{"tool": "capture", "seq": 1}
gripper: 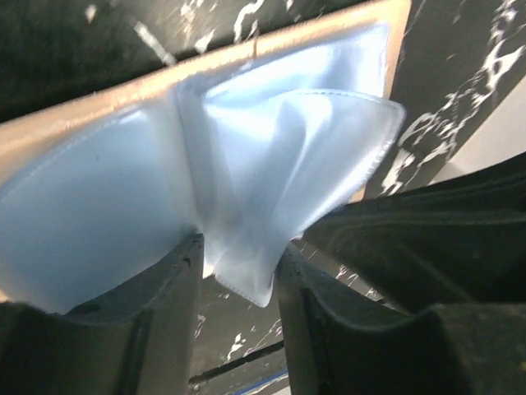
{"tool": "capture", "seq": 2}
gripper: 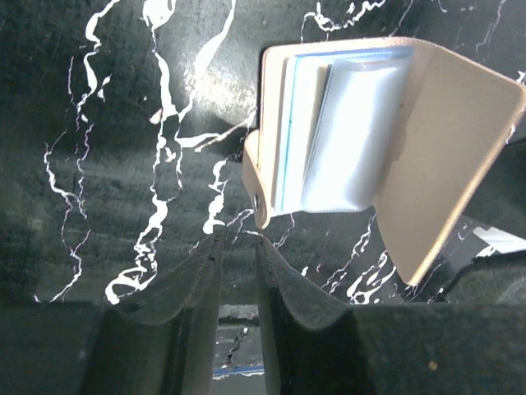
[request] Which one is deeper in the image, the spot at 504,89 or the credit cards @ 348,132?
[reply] The credit cards @ 348,132
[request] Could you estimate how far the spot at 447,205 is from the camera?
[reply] About 165 millimetres
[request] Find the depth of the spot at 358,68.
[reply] About 176 millimetres
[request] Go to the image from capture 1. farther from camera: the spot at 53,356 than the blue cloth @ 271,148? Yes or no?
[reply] No
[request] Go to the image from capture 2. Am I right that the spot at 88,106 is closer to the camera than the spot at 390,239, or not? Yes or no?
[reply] Yes
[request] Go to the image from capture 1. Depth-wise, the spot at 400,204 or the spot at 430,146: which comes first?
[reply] The spot at 400,204
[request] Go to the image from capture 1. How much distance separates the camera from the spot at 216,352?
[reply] About 253 millimetres
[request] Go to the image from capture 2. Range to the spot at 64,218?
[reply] About 180 millimetres
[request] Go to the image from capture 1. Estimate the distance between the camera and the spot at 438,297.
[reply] About 136 millimetres
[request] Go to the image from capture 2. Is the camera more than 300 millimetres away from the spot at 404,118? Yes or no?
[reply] No
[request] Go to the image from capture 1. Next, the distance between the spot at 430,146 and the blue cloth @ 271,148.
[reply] About 120 millimetres
